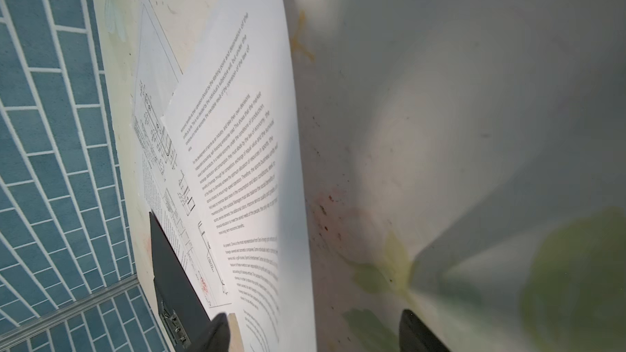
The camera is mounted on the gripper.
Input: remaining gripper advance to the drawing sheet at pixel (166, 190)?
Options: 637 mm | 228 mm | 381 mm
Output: 228 mm
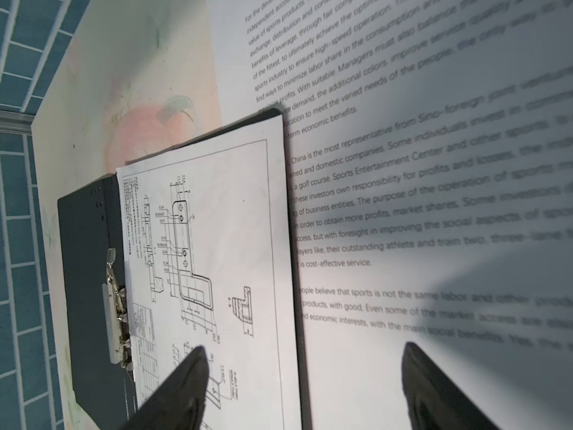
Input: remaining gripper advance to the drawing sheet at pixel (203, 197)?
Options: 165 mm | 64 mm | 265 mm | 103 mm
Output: 103 mm
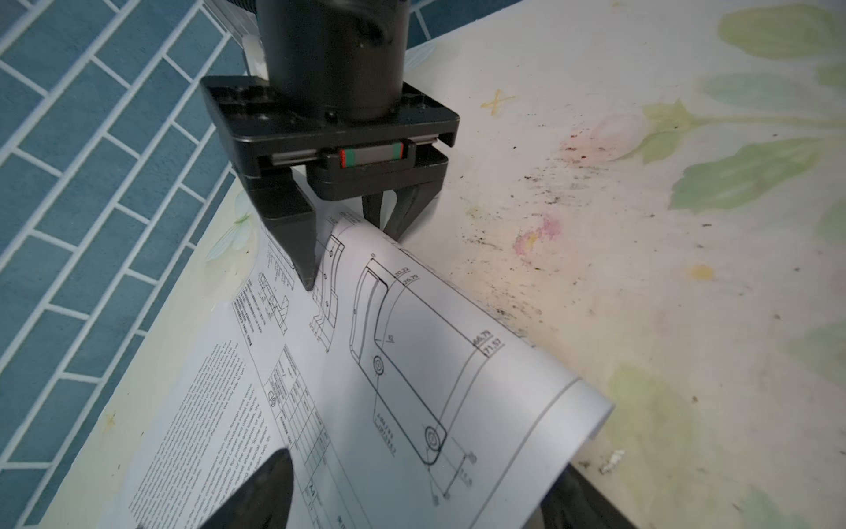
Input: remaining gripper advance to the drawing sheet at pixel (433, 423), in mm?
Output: 13 mm.
